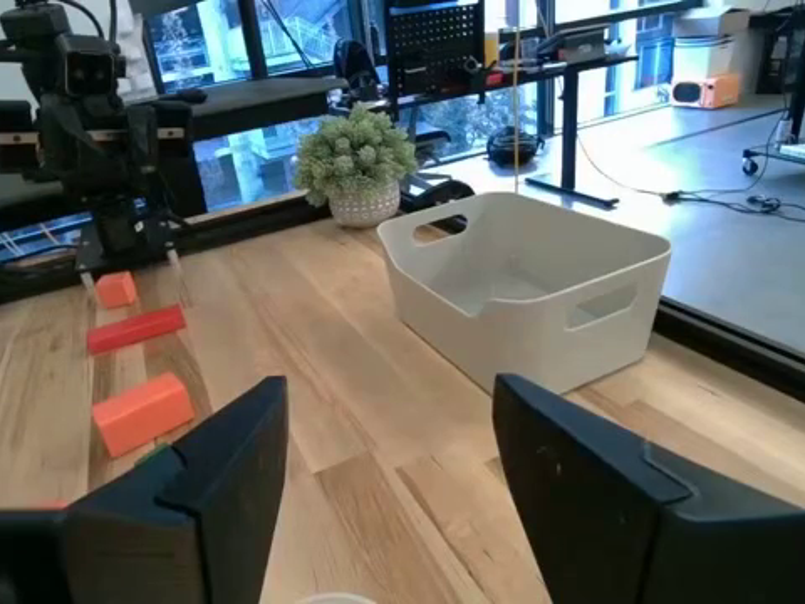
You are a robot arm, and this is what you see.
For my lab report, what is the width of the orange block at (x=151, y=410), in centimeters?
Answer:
It's about 3.7 cm across.
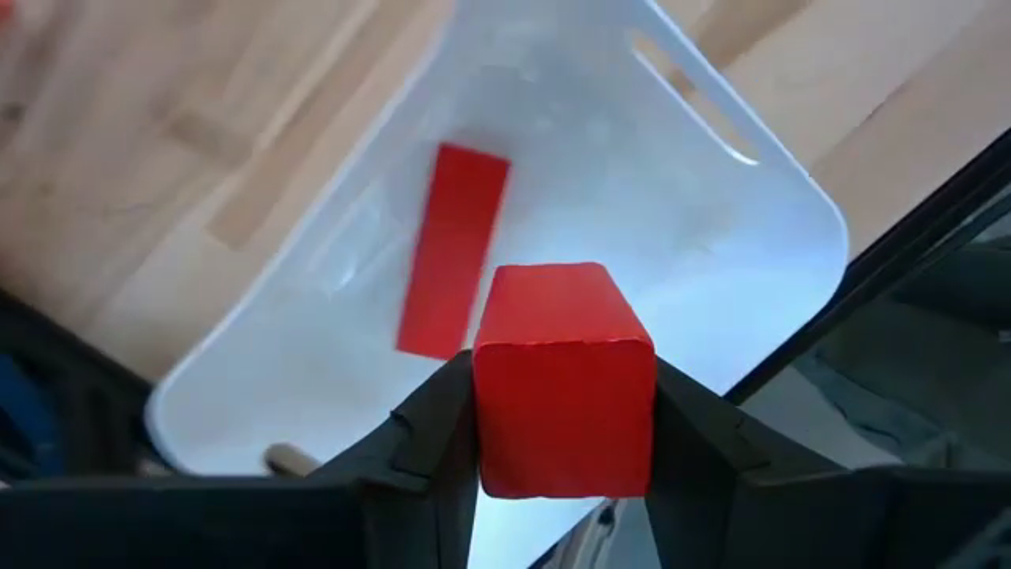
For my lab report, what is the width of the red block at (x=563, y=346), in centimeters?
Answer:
It's about 2.9 cm across.
